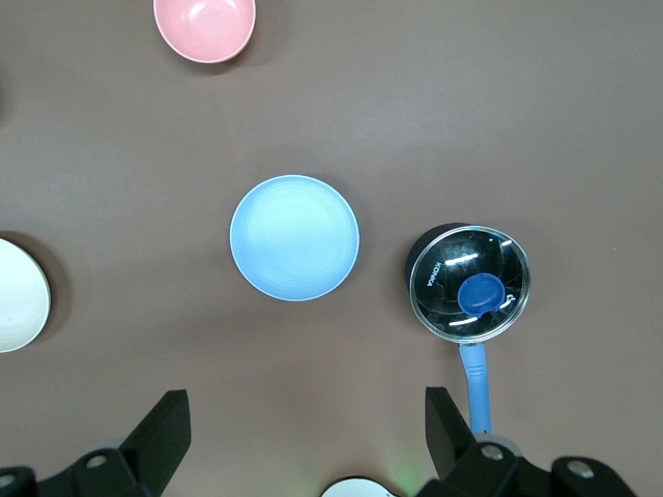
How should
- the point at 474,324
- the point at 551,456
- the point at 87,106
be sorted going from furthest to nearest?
1. the point at 551,456
2. the point at 87,106
3. the point at 474,324

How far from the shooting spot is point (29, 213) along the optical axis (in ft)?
2.11

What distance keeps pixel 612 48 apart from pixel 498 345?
48.2 cm

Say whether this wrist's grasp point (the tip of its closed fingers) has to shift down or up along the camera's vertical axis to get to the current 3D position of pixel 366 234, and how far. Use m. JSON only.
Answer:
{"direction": "up", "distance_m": 0.085}

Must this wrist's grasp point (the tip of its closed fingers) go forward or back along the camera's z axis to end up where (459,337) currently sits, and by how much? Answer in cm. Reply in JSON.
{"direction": "forward", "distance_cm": 41.0}

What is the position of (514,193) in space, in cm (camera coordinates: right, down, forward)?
(28.1, -8.9, 62.2)

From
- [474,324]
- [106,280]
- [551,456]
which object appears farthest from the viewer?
[551,456]

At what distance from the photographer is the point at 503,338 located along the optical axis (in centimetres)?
66.9

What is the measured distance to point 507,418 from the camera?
0.70 meters

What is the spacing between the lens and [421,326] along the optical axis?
669mm

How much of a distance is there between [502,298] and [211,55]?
530 mm

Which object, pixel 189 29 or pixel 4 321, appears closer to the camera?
pixel 189 29

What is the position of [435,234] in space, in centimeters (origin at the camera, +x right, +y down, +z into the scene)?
(14.6, -2.2, 57.7)

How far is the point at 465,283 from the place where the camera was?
536 mm

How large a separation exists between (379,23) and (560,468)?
61.7 centimetres

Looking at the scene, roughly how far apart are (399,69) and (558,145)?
26.9 cm

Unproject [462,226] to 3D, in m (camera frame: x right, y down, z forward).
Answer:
(0.179, -0.033, 0.558)

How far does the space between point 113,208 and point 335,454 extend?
567 millimetres

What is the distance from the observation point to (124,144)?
0.62m

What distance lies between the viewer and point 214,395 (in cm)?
70.0

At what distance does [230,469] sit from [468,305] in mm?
529

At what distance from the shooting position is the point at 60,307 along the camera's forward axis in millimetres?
673

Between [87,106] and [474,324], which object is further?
[87,106]

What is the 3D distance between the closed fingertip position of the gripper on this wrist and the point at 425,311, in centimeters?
42.1

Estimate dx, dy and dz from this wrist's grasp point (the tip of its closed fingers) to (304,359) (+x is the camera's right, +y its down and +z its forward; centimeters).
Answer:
(-4.1, 12.8, 52.1)

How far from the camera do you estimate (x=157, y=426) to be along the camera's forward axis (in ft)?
0.41
